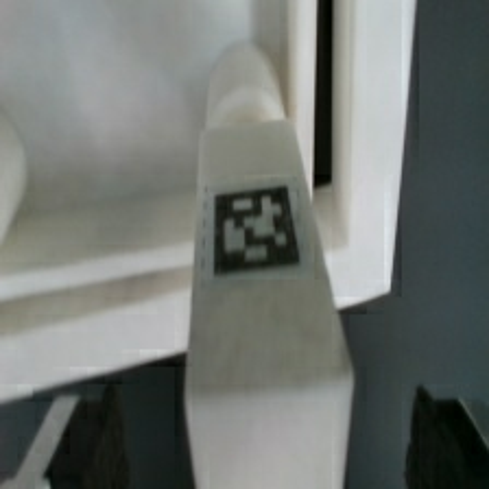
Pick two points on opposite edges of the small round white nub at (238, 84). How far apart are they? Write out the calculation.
Actual size ≈ 2.6 cm
Opposite edges: (211, 87), (276, 80)
Size in pixels = √((276 - 211)² + (87 - 80)²) = 65 px
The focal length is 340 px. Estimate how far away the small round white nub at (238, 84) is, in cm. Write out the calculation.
Distance = focal length · actual size / size in pixels = 340 · 2.6 / 65 = 13.6 cm
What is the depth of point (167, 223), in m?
0.156
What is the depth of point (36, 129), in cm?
15.1
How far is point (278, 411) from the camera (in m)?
0.067
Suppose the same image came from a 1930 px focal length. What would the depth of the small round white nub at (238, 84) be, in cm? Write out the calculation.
Distance = focal length · actual size / size in pixels = 1930 · 2.6 / 65 = 77.2 cm
